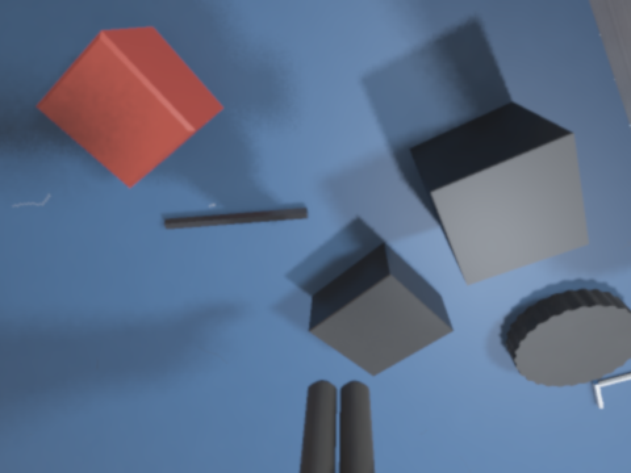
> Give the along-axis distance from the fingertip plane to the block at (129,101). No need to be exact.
That'd be 3 centimetres.
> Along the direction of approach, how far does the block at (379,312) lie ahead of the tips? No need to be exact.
Still 3 centimetres.
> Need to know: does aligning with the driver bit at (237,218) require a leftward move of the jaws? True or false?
true
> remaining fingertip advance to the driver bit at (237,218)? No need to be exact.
5 centimetres from the fingertips.
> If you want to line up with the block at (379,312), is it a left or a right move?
Right!
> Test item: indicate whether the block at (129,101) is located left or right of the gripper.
I'd say left.
